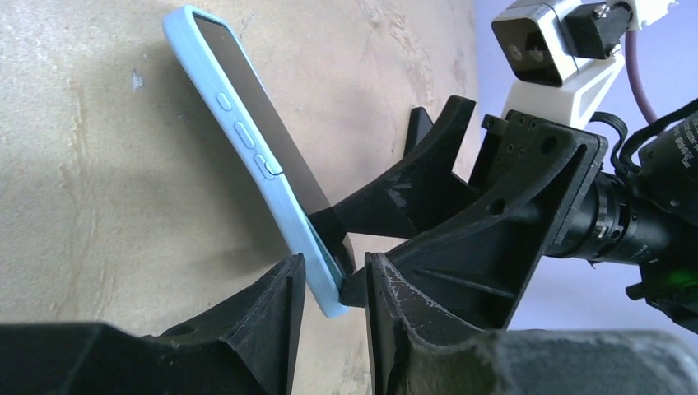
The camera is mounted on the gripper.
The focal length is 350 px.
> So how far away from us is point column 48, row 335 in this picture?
I'd estimate 3.3 cm.
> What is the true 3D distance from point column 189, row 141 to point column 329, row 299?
Looks like 10.1 cm.
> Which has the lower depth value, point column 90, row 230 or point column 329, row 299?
Point column 90, row 230, by the look of it.
